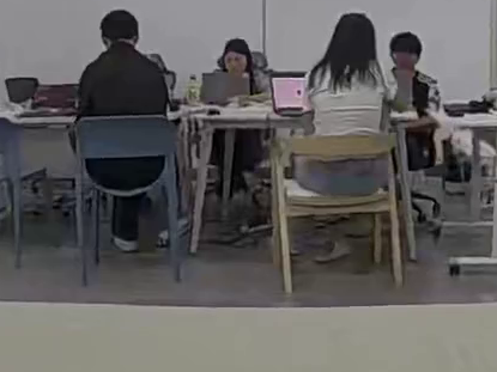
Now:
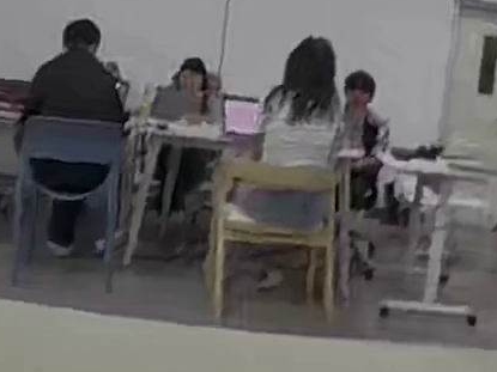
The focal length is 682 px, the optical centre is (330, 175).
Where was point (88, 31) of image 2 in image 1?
[124, 23]
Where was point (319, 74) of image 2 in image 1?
[359, 46]
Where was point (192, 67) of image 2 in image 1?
[235, 48]
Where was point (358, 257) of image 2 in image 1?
[424, 218]
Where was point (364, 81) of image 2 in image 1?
[409, 43]
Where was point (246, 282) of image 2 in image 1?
[314, 256]
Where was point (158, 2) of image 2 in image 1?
out of view
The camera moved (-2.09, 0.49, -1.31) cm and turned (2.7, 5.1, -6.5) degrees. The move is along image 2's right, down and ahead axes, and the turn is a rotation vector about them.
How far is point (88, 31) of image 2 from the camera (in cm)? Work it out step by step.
Match in image 1: (124, 23)
Lens distortion: too large to triangulate
Estimated depth ≈ 329.8 cm
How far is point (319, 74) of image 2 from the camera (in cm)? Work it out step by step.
Match in image 1: (359, 46)
Lens distortion: small
Without the rotation = (359, 46) rotated by (-2.7, -5.1, 6.5) degrees = (311, 80)
Parallax in x = 311 - 319 = -8 px, too small to triangulate
Estimated depth ≈ 308.2 cm
